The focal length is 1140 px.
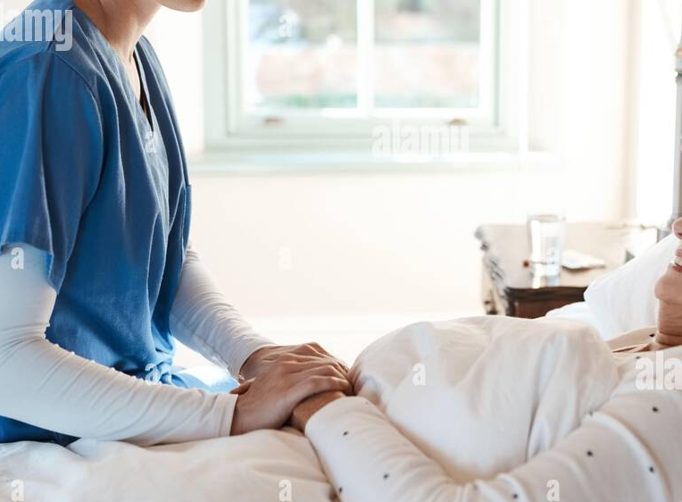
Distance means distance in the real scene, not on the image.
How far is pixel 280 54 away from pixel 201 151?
0.43 meters

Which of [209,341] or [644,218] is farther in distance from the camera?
[644,218]

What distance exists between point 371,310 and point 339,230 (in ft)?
0.96

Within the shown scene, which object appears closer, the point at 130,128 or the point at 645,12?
the point at 130,128

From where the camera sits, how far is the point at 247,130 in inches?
154

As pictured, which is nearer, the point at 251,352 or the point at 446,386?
the point at 446,386

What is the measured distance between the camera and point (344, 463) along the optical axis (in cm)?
123

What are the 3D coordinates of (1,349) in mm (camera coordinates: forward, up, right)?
(1266, -106, -366)

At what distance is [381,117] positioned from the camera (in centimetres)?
390

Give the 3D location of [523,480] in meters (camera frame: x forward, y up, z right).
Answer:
(1.12, -0.22, 0.18)

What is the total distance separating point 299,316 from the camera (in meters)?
3.82

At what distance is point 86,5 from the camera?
146 cm

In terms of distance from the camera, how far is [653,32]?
131 inches

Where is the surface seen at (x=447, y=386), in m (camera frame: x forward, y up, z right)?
(1.27, -0.15, 0.12)

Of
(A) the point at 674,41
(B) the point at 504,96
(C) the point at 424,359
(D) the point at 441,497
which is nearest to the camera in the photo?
(D) the point at 441,497

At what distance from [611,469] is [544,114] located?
272 centimetres

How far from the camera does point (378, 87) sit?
12.9 feet

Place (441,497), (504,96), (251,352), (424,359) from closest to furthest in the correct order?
1. (441,497)
2. (424,359)
3. (251,352)
4. (504,96)

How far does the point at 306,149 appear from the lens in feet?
12.8

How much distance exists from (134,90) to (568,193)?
7.93 feet

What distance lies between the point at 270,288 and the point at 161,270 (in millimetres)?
2228

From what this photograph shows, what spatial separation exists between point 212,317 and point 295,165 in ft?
6.63

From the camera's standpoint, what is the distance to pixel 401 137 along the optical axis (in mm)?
3889
